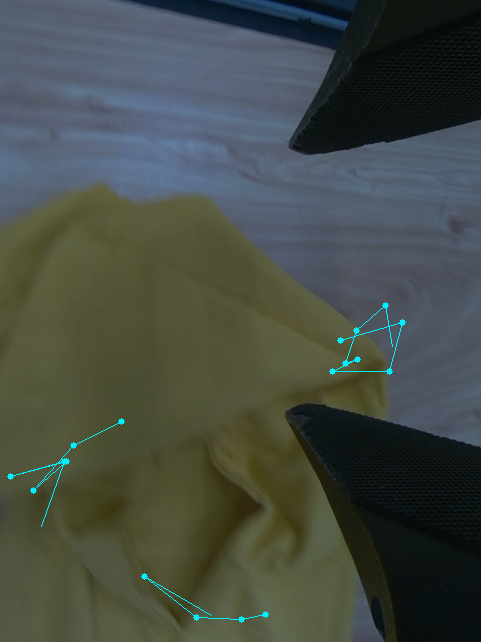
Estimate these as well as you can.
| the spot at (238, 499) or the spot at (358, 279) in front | The spot at (238, 499). |
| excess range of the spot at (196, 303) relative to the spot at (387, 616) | 15.8 centimetres. |
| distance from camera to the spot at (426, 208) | 30.3 centimetres. |
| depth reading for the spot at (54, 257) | 19.3 centimetres. |
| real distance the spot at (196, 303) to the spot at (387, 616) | 17.4 centimetres. |
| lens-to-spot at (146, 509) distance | 22.1 centimetres. |
